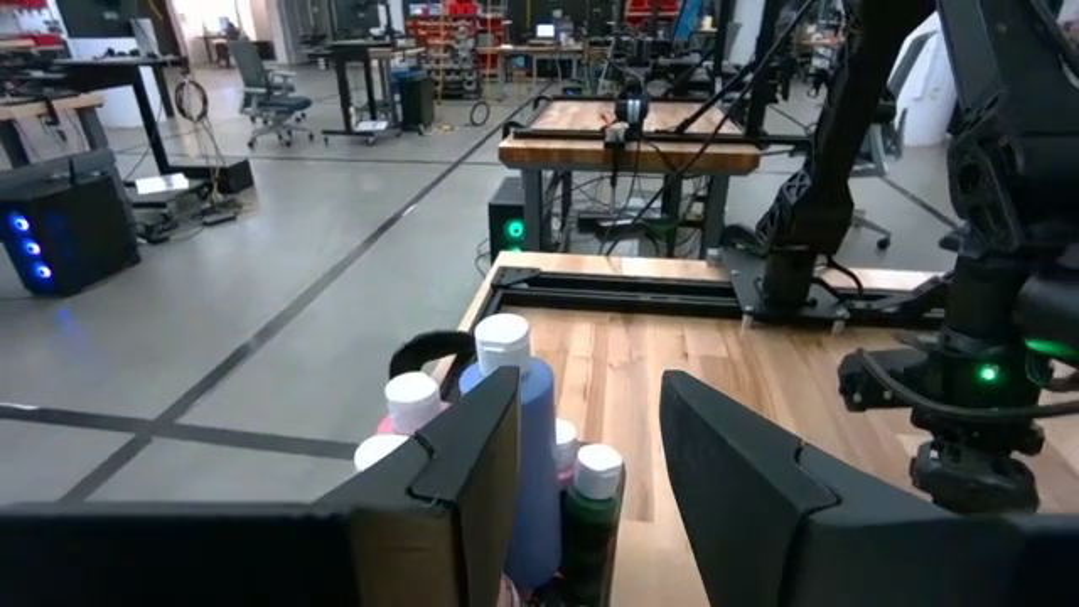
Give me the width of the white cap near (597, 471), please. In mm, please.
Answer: Roughly 28 mm
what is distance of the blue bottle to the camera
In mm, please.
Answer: Roughly 268 mm
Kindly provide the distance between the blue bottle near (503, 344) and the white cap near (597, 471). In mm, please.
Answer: Roughly 107 mm
